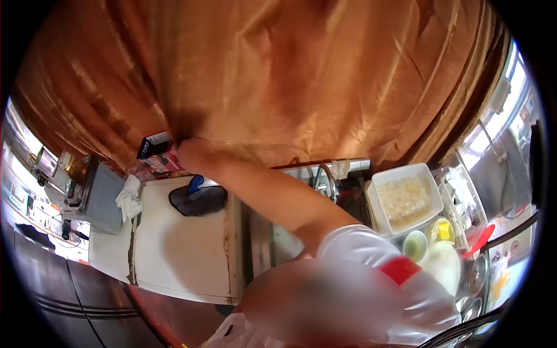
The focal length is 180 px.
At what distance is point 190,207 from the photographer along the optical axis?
0.716 m

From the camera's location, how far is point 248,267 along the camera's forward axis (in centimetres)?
68.4

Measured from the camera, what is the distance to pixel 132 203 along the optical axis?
0.735m

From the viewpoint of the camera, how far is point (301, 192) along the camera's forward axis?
279mm

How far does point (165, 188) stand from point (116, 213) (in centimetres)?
34.7

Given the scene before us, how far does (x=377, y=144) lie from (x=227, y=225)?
2.361 feet

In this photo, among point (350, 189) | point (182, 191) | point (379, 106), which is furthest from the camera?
point (350, 189)

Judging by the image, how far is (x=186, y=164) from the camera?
391 mm

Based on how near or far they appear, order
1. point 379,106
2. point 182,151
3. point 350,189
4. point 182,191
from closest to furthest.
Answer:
point 182,151
point 379,106
point 182,191
point 350,189

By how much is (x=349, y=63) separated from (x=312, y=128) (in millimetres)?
293

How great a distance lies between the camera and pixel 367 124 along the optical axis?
600mm

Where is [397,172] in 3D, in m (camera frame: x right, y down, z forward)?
(0.624, 0.031, 0.729)

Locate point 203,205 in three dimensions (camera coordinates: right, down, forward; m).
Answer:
(-0.297, 0.171, 0.707)

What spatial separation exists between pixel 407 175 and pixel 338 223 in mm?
775

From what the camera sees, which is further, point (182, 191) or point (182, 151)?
point (182, 191)

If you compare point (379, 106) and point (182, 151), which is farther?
point (379, 106)

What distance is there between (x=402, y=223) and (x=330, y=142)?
0.508 m

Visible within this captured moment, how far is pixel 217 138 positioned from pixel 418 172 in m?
0.951

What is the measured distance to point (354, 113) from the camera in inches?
22.82

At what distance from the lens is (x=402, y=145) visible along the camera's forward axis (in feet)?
2.203

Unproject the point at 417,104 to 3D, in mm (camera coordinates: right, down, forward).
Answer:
(473, -202, 413)

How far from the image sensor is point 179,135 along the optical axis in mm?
397
